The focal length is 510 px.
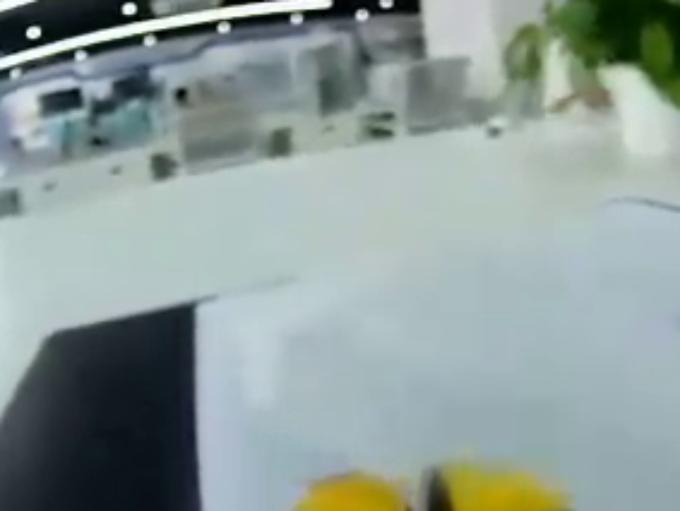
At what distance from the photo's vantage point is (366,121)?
9.254 feet

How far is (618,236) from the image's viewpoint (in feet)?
1.085

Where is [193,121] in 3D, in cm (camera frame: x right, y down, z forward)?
(-81.6, -71.5, 265.3)

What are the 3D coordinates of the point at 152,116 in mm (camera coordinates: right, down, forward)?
(-1993, -1404, 4964)

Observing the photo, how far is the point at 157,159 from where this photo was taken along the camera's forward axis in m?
2.713

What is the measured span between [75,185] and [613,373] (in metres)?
2.915

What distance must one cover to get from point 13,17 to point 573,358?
6262 mm

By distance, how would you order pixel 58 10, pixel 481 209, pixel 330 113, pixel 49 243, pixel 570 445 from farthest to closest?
pixel 58 10 → pixel 330 113 → pixel 49 243 → pixel 481 209 → pixel 570 445

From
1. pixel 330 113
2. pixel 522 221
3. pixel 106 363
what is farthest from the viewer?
pixel 330 113

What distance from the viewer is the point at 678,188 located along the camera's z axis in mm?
427

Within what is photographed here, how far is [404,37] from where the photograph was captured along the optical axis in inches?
196.52

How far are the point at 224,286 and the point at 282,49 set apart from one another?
16.437 feet

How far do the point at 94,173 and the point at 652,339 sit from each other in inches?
114.47

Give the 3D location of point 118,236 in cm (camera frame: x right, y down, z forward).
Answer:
(-27.9, -2.1, 60.2)

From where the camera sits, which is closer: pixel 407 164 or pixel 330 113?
pixel 407 164

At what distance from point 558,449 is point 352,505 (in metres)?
0.094

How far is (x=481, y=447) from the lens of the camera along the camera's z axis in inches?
6.40

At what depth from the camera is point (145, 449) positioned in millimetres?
190

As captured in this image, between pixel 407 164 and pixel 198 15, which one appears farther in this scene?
pixel 198 15

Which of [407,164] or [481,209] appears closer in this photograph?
[481,209]

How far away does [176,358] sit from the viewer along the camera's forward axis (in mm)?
266

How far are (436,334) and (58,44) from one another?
19.014 ft

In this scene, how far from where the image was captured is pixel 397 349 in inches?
9.32
